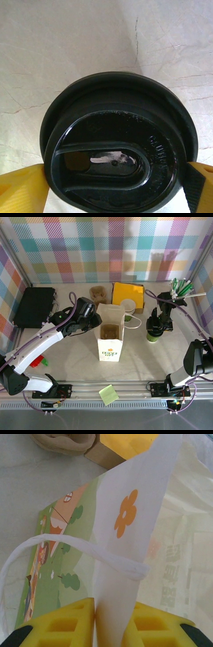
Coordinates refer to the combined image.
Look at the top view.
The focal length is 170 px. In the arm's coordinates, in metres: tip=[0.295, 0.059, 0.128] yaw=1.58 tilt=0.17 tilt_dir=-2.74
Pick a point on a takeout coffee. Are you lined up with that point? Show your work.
Takeout coffee: at (118, 129)
Spot straight below the gripper: (116, 172)
Error right in the image ≈ 0.001 m
Error up in the image ≈ 0.027 m
Image right, in the arm's axes = (cos(yaw), sin(yaw)) = (cos(1.58), sin(1.58)) = (-0.009, 1.000)
Image up, in the arm's axes = (-sin(yaw), cos(yaw)) = (-1.000, -0.009)
Move = error right × image right + error up × image up = 0.001 × (-0.009, 1.000) + 0.027 × (-1.000, -0.009) = (-0.027, 0.001) m
Target = tip + move = (0.295, 0.059) + (-0.027, 0.001) = (0.268, 0.060) m
Length of the move = √((-0.027)² + 0.001²) = 0.027 m
Lined up (within 0.02 m)? 0.027 ≥ 0.02, so no
